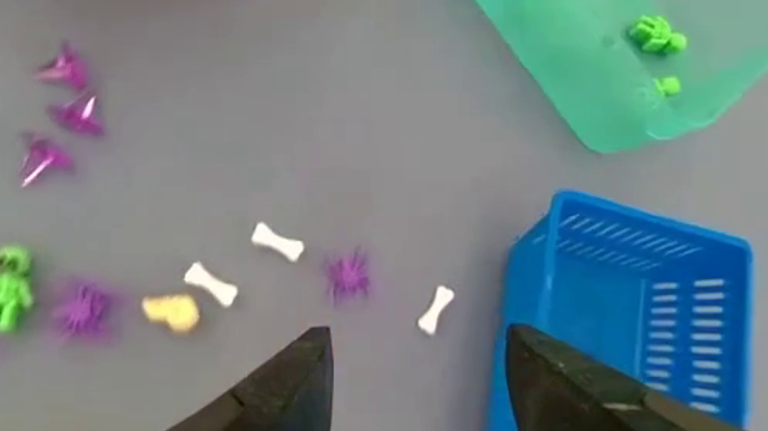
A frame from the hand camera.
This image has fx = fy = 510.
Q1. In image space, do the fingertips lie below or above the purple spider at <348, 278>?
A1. Below.

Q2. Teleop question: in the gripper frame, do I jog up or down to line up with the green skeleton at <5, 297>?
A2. Down.

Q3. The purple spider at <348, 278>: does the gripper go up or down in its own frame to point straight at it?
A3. Down.

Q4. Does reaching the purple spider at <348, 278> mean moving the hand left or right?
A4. Left.

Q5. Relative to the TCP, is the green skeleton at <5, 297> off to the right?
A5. No.

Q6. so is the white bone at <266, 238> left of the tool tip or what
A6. Yes.

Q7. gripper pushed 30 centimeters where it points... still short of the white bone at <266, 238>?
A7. No.

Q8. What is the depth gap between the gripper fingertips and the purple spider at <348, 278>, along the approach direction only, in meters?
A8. 0.138 meters.

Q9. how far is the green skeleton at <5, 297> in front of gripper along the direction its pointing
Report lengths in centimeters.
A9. 9.4 centimeters.

